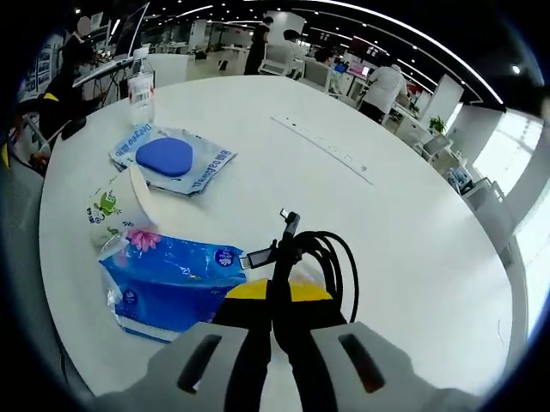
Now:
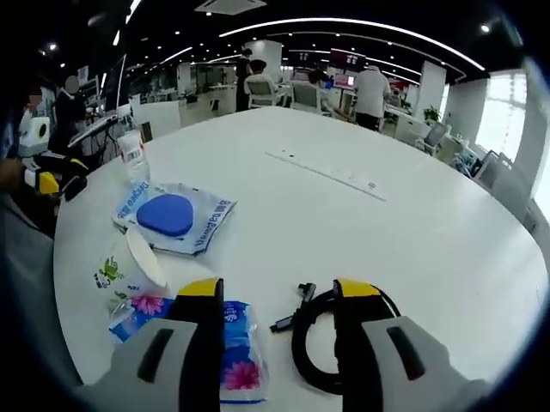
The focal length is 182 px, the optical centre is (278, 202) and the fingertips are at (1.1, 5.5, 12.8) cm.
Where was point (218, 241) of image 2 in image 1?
[214, 186]
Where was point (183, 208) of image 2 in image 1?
[184, 152]
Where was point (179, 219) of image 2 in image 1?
[178, 161]
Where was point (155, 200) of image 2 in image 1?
[156, 142]
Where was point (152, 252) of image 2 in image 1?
[148, 190]
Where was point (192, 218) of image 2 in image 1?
[192, 162]
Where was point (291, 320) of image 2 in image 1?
[269, 256]
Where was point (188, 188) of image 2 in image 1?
[191, 135]
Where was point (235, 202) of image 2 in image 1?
[236, 154]
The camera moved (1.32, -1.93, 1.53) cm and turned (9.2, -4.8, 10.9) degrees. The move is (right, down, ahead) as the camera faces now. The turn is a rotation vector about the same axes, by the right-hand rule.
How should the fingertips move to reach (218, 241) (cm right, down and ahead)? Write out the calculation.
Match in image 1: (214, 186)
Lens distortion: too large to triangulate
Depth ≈ 22.2 cm
Right of the camera ≈ -7.7 cm
Down from the camera ≈ 5.1 cm
Offset = (right, down, depth) - fingertips = (-7.7, 5.1, 22.2) - (1.1, 5.5, 12.8) = (-8.8, -0.4, 9.4) cm
Would closing now pinch that exact spot? no
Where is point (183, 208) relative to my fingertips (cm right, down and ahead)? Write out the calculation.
Match in image 1: (184, 152)
Lens distortion: too large to triangulate
Depth ≈ 24.8 cm
Right of the camera ≈ -14.4 cm
Down from the camera ≈ 0.9 cm
Offset = (right, down, depth) - fingertips = (-14.4, 0.9, 24.8) - (1.1, 5.5, 12.8) = (-15.5, -4.6, 12.0) cm
Would closing now pinch that exact spot? no
